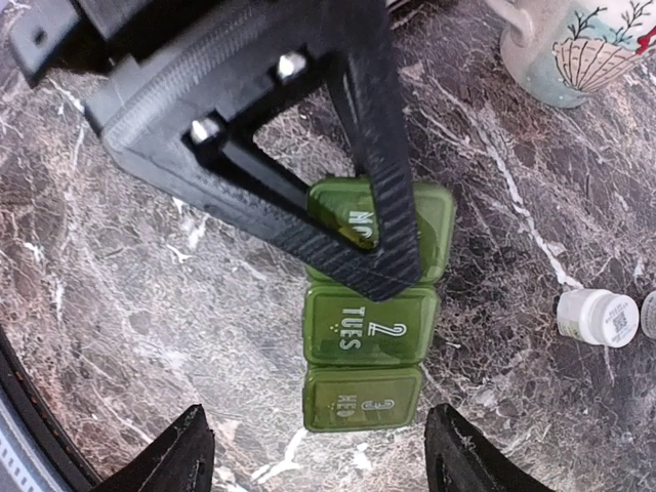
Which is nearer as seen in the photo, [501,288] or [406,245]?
[406,245]

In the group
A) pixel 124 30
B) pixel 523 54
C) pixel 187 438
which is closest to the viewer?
pixel 124 30

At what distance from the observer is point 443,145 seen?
188 millimetres

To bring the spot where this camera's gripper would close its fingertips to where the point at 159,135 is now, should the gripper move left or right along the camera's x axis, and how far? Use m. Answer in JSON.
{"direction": "left", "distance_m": 0.031}

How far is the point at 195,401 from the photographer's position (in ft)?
0.621

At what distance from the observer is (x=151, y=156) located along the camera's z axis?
0.205ft

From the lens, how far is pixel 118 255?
0.203 meters

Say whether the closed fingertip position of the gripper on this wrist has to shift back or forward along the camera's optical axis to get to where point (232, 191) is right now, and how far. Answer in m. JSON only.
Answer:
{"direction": "back", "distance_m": 0.021}

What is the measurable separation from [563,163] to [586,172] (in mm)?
20

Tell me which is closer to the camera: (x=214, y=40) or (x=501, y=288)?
(x=214, y=40)

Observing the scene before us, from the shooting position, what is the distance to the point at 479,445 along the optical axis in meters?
0.067

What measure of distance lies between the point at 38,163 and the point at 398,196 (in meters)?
0.292

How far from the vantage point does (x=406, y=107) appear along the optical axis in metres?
0.192

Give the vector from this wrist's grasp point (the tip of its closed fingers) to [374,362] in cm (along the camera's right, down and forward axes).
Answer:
(1.7, -1.6, 1.1)

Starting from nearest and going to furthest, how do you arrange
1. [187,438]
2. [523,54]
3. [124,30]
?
1. [124,30]
2. [187,438]
3. [523,54]

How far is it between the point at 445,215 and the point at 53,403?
29.3cm

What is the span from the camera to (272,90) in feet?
0.206

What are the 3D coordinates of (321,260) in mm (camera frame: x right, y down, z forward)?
(1, 3, 85)

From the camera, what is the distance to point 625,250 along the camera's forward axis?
0.169 m

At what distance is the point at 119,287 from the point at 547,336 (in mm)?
266

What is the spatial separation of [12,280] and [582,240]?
0.418 meters

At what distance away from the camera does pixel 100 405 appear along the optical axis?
195 mm

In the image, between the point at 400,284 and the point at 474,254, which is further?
the point at 474,254

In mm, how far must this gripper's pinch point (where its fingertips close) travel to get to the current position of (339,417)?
16

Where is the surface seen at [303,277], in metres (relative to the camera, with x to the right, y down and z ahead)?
(-0.008, 0.017, 0.190)

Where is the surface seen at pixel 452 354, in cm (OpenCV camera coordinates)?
(7.3, 5.9, 17.7)

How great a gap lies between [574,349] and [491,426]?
6.9 centimetres
